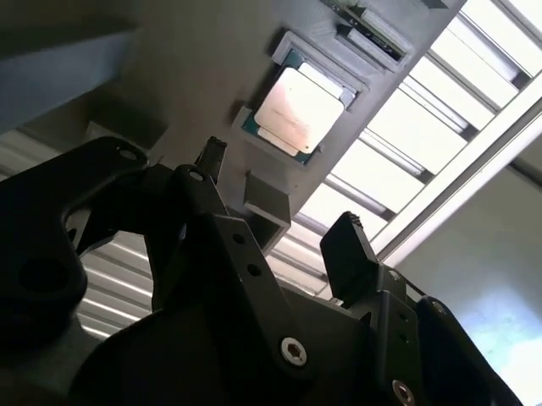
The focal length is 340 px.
please estimate depth for the point at (379, 118)
(in cm) No need to be exact. Say it as you would aloud.

twenty-two centimetres

please estimate depth for the point at (470, 167)
(in cm) No need to be exact. Say it as you would aloud.

twenty-four centimetres

please estimate depth for the point at (308, 202)
(in cm) No need to be exact. Say it as you would aloud.

twenty-five centimetres

please estimate depth for the point at (335, 103)
(in cm) No need to be exact. Say it as you would aloud.

nineteen centimetres

